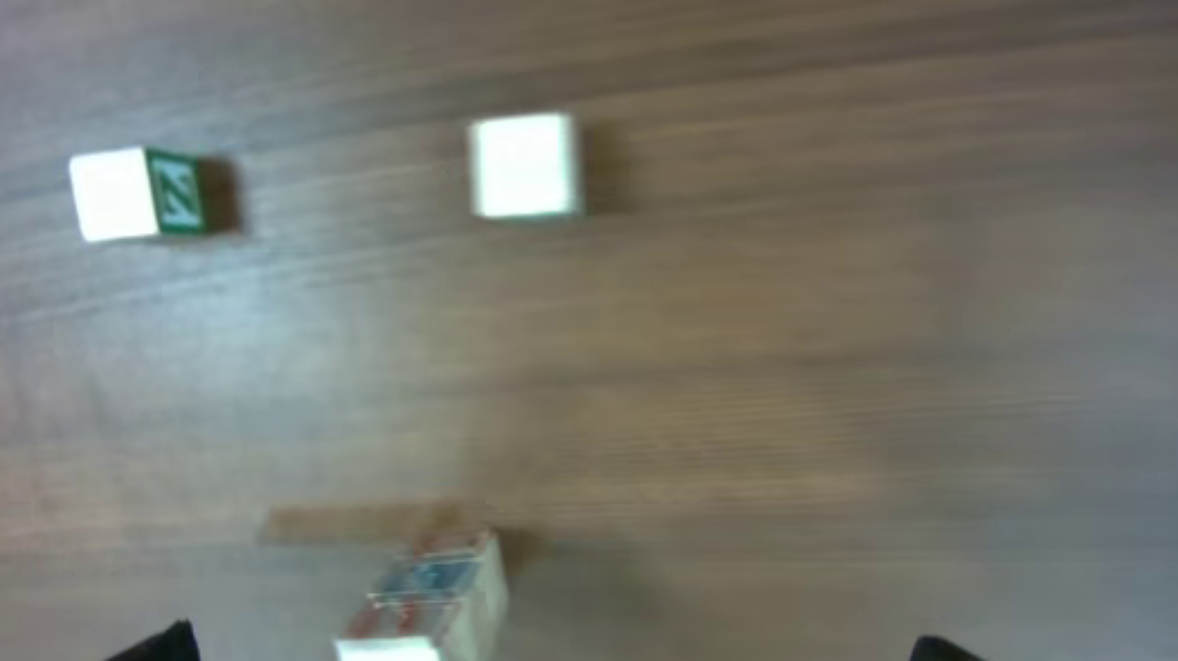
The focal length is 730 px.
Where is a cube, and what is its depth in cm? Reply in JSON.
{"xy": [136, 183], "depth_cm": 25.8}
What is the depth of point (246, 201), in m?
0.28
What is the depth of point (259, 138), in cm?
28.0
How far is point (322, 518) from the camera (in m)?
0.30
